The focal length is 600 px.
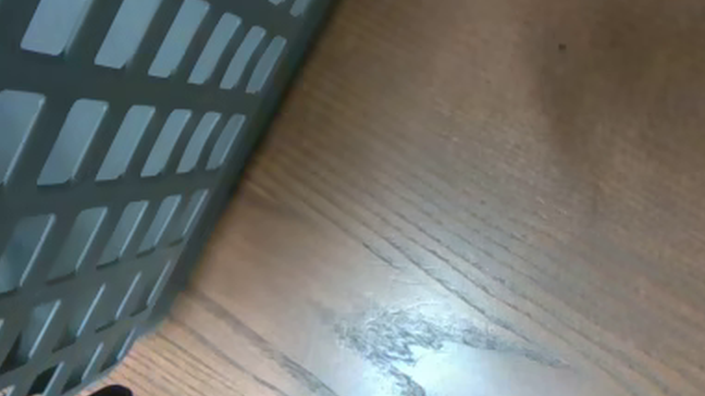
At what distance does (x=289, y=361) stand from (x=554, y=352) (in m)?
0.131

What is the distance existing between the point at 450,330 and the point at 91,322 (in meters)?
0.152

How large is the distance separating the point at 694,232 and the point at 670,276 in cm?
2.2

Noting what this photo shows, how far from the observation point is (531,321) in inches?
10.67

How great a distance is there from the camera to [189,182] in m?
0.247

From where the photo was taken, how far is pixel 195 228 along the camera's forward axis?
28.2cm

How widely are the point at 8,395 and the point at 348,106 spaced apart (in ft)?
0.586

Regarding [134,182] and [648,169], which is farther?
[648,169]

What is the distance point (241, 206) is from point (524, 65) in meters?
0.155

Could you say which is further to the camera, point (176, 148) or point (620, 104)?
point (620, 104)

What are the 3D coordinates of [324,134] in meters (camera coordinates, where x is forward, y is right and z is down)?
(0.300, -0.013, -0.031)

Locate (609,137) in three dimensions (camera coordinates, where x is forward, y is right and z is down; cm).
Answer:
(25.9, 11.6, -2.7)

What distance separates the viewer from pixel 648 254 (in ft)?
0.837

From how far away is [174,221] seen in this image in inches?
10.11

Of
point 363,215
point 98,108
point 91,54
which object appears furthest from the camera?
point 363,215

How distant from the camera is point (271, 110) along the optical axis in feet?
0.961

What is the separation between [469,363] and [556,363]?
41 mm

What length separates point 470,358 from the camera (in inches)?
11.02

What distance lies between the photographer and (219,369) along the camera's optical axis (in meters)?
0.319

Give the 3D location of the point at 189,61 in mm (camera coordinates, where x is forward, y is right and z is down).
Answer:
(198, -51, -43)

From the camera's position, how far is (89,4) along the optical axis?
150 mm

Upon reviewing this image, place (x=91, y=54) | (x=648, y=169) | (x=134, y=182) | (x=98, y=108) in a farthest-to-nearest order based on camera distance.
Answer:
(x=648, y=169) > (x=134, y=182) > (x=98, y=108) > (x=91, y=54)

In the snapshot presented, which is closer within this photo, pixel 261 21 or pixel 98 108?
pixel 98 108
